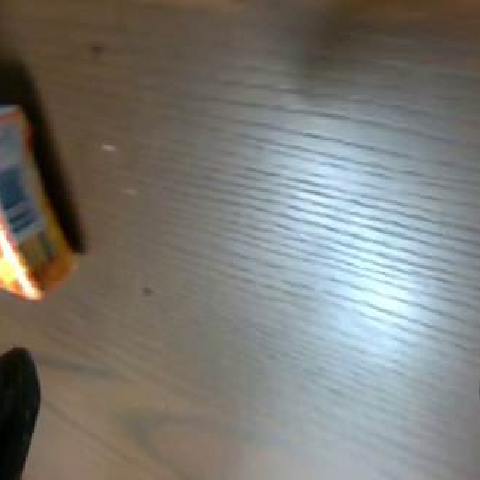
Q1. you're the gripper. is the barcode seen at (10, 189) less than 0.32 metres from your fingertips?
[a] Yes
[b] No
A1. a

